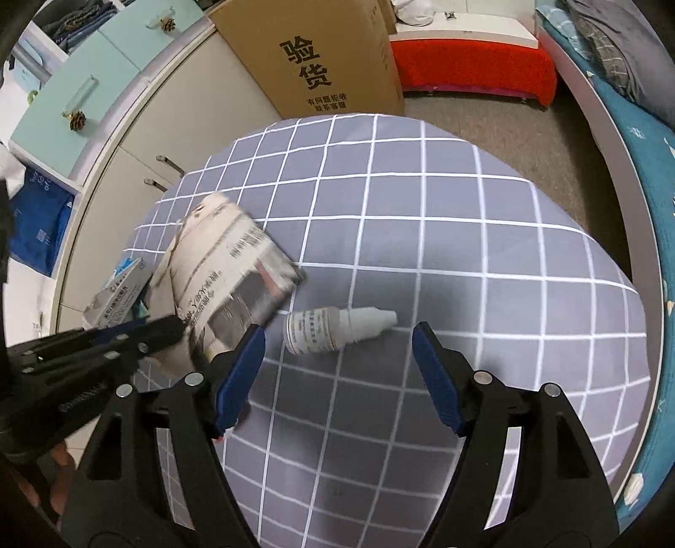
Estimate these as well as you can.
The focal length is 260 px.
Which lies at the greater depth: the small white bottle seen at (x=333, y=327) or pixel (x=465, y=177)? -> Pixel (x=465, y=177)
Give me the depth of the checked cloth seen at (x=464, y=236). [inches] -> Approximately 5.5 inches
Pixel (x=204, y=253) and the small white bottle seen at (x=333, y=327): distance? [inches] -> Approximately 4.3 inches
